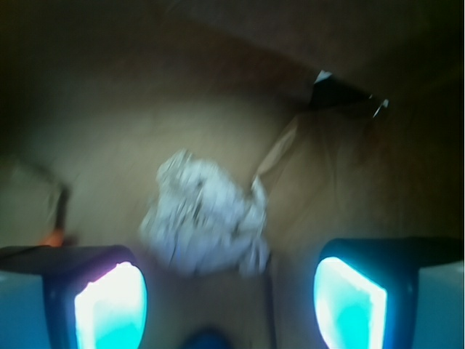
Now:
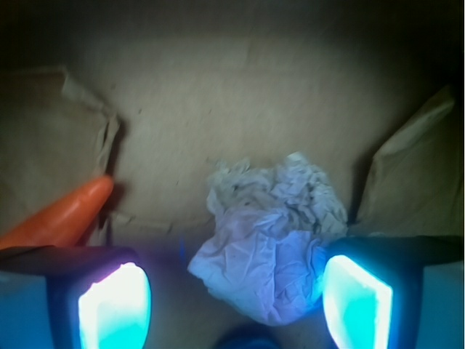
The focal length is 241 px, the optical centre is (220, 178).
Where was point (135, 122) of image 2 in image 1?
[75, 184]
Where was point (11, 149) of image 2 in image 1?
out of view
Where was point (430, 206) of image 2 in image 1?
[315, 202]
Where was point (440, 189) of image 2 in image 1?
[320, 187]
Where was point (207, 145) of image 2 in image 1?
[135, 191]
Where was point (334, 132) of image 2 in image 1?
[228, 164]
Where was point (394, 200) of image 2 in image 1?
[285, 203]
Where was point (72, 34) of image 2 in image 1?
[14, 125]
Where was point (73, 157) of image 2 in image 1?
[28, 221]
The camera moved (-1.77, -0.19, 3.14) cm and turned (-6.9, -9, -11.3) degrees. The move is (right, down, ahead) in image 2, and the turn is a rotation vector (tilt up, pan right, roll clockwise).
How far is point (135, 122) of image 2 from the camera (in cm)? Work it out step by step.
In image 1: (75, 184)
Lens distortion: too large to triangulate
Depth by eye ≈ 9.1 cm
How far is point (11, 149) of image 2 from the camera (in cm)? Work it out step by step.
In image 1: out of view, so can't triangulate
Depth by eye ≈ 9.1 cm
